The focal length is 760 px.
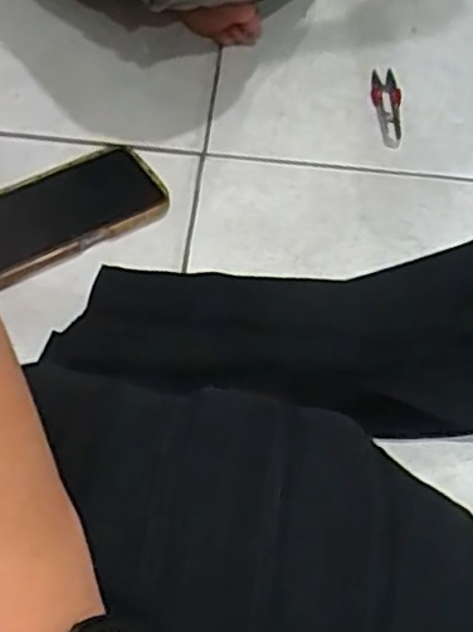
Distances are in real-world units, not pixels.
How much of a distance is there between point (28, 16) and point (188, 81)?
0.19m

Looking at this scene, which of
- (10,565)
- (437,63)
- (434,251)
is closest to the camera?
(10,565)

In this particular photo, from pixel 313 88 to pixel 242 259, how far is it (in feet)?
0.69

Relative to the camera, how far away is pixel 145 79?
0.71m

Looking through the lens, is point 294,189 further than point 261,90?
No

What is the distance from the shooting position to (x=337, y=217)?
62.5 centimetres

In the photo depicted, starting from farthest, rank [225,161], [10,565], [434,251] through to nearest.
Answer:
[225,161]
[434,251]
[10,565]

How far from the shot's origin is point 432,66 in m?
0.72

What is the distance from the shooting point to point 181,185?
0.64 m

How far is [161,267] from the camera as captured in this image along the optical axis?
588 mm

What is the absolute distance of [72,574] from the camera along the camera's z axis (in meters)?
0.27

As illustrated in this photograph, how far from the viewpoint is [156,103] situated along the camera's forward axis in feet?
2.27

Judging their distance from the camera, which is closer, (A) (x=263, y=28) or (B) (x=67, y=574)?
(B) (x=67, y=574)

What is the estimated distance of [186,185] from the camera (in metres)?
0.64

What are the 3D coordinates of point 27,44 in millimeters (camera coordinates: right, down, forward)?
(-193, -250, 756)

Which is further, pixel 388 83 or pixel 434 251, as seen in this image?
pixel 388 83

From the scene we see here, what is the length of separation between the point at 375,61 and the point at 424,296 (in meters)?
0.28

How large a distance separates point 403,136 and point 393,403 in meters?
0.28

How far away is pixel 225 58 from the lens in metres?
0.74

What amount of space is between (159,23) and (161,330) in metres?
0.35

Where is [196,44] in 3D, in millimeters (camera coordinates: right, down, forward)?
(-35, -252, 749)

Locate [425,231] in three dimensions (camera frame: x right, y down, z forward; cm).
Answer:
(15.2, -6.7, 60.7)

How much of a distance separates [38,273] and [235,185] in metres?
0.17
